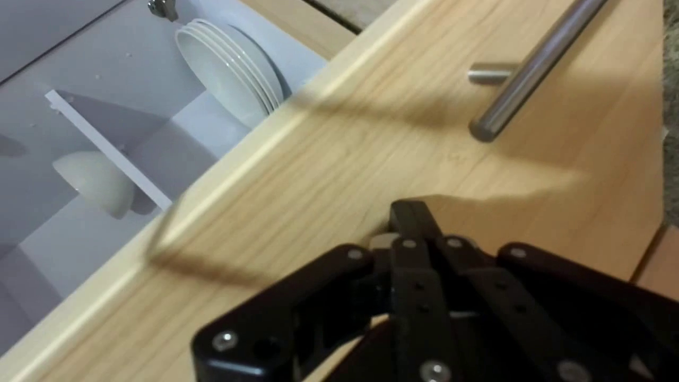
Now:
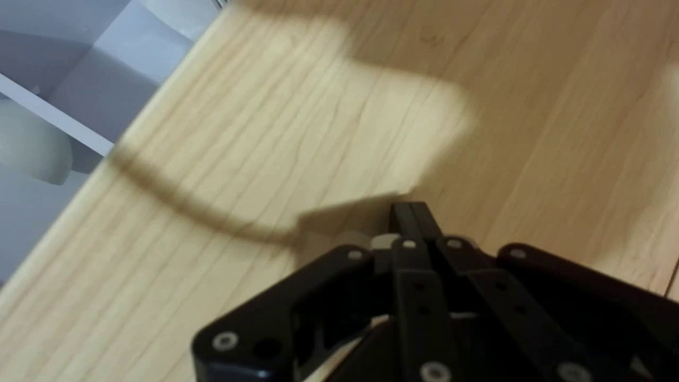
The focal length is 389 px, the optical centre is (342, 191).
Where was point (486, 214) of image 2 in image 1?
hidden
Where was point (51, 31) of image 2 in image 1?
[143, 107]
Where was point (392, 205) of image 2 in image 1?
moved
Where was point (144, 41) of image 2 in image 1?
[208, 120]
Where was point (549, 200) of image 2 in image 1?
hidden
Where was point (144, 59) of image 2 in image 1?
[205, 133]
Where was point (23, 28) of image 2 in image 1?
[124, 104]
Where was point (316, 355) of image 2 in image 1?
on the gripper
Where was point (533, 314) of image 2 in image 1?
on the gripper
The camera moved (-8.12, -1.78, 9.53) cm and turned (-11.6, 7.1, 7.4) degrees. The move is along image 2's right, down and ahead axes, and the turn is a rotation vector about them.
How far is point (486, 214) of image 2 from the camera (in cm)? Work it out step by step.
In image 1: hidden, so can't triangulate
Depth by eye ≈ 18.2 cm
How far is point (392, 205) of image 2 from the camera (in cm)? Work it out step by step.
In image 1: it moved, so can't triangulate
Depth by eye ≈ 17.3 cm
